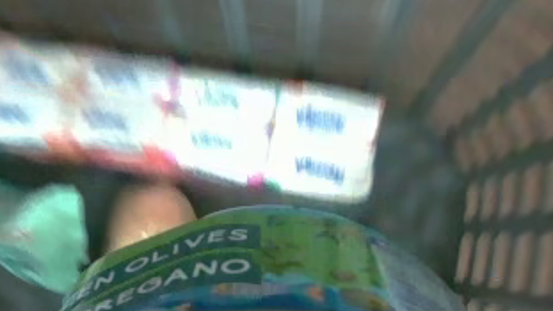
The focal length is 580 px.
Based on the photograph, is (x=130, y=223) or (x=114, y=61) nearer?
(x=114, y=61)

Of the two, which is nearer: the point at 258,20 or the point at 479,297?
the point at 258,20

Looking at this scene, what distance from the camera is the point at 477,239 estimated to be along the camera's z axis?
1.026 feet

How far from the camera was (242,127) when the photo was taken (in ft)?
0.955

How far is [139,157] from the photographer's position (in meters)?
0.298

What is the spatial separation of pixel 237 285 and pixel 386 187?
11.72 inches

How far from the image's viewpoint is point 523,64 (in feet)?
0.800

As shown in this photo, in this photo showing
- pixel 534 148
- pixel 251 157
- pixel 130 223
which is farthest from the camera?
pixel 130 223

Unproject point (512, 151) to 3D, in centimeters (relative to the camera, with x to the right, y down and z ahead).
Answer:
(11.4, -0.2, 27.9)

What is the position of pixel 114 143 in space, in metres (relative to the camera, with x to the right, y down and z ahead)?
(-0.083, -0.006, 0.295)

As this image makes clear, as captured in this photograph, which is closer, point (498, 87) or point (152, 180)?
point (498, 87)

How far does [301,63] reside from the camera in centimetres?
30.6

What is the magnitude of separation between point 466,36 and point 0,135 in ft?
0.768

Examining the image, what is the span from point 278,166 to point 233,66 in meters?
0.065

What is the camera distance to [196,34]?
0.297 meters

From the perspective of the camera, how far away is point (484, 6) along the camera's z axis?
220mm

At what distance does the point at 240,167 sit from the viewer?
0.288 metres

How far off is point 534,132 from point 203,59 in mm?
171

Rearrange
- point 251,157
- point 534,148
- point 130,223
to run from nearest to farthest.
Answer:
point 534,148, point 251,157, point 130,223

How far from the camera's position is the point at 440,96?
305 millimetres

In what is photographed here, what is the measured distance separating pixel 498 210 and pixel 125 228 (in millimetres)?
208

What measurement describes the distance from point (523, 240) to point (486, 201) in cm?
5.1

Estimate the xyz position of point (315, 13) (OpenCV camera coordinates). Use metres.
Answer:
(0.017, -0.063, 0.257)
